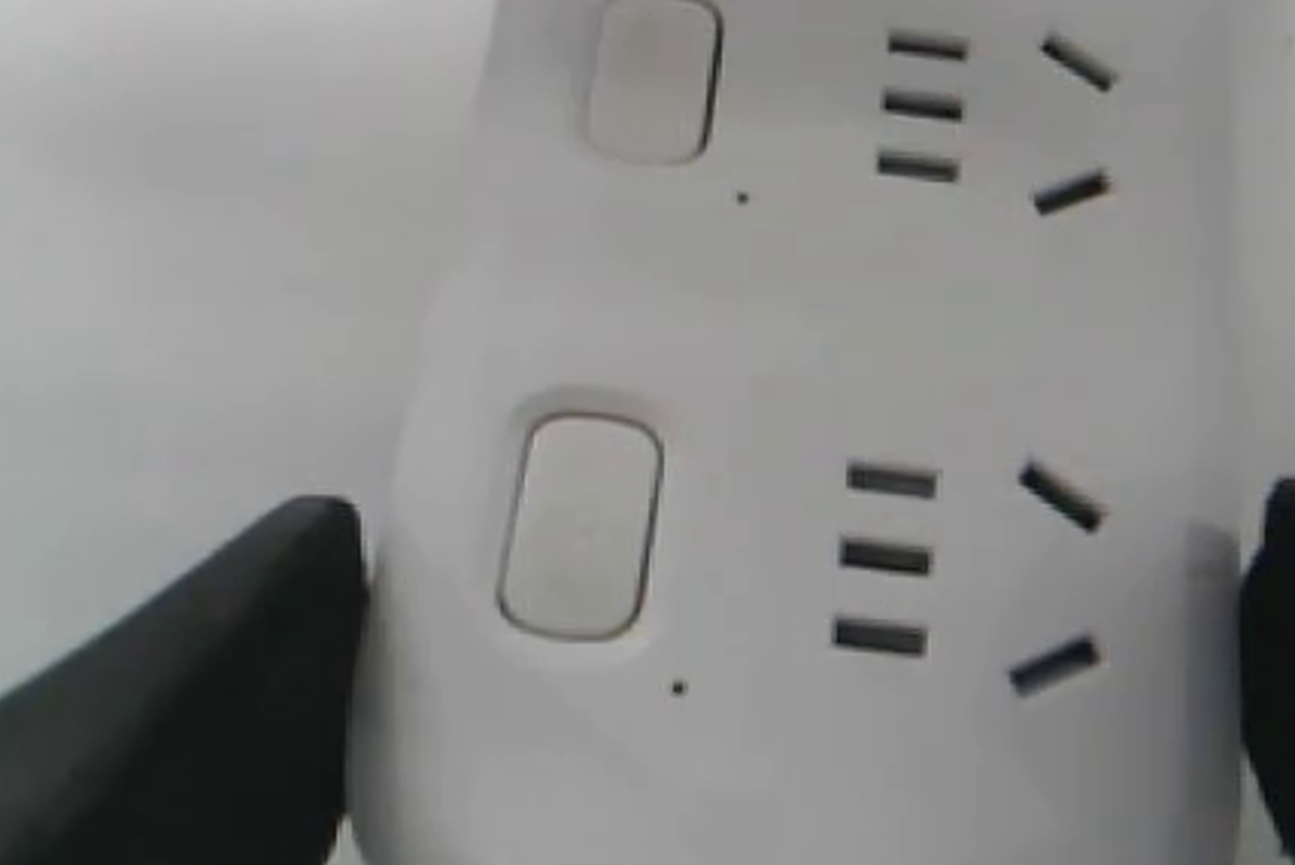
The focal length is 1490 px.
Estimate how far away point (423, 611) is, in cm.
9.5
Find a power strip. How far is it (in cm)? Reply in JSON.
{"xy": [832, 295], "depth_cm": 12.0}
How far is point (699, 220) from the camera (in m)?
0.121
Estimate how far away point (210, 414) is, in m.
0.150
